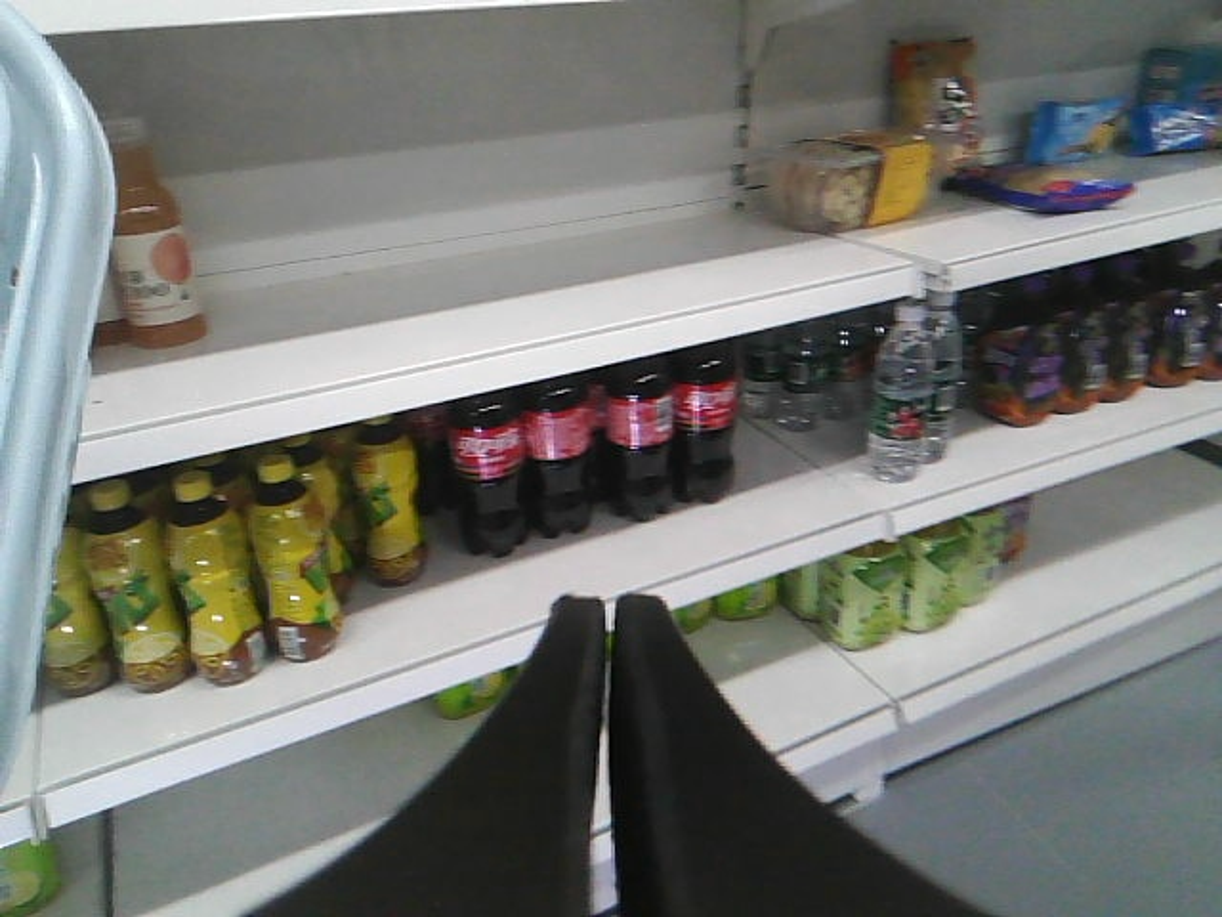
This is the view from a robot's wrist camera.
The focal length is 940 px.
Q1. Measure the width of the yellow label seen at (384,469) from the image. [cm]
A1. I'd say 5.2 cm.

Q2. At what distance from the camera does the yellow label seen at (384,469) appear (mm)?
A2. About 945 mm.

